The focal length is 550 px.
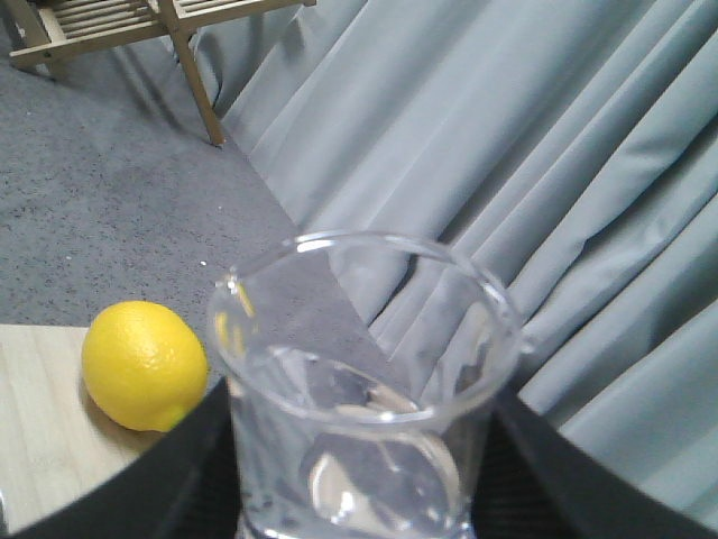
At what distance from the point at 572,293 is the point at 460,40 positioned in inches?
15.05

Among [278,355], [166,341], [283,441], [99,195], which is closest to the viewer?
[283,441]

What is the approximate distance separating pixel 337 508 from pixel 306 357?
35 millimetres

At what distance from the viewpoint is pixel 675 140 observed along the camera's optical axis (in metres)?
0.503

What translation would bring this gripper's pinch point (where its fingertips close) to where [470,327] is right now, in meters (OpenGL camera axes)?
(0.023, 0.017, -0.003)

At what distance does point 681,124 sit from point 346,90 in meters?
0.430

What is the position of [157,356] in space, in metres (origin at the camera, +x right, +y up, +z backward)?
(-0.116, -0.056, -0.311)

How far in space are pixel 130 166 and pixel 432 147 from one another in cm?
35.5

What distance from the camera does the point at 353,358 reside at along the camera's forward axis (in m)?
0.134

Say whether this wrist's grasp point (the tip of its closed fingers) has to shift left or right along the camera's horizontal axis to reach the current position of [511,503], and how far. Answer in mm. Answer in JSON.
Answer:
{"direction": "right", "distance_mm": 22}

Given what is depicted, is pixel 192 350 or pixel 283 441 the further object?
pixel 192 350

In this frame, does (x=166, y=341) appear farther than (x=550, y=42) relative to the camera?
No

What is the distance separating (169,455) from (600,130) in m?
0.543

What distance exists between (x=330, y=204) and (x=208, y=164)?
18.1 cm

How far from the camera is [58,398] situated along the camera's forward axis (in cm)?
32.1

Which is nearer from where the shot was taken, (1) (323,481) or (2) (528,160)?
(1) (323,481)

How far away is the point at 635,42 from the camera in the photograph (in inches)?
20.89

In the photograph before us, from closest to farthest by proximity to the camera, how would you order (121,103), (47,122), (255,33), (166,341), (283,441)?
(283,441)
(166,341)
(47,122)
(121,103)
(255,33)

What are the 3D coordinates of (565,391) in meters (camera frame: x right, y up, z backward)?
(0.193, -0.127, -0.524)

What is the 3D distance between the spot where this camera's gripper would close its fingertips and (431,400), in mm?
22

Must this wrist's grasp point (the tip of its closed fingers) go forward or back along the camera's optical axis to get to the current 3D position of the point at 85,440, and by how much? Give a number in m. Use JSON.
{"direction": "forward", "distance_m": 0.193}

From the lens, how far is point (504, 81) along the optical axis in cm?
62.2

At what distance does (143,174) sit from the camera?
640mm

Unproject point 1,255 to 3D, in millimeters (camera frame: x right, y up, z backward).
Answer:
(-266, 2, -408)

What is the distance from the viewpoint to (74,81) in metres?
0.719

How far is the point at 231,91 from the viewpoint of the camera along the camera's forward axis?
0.964 meters

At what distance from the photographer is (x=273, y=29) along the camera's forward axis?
0.901 metres
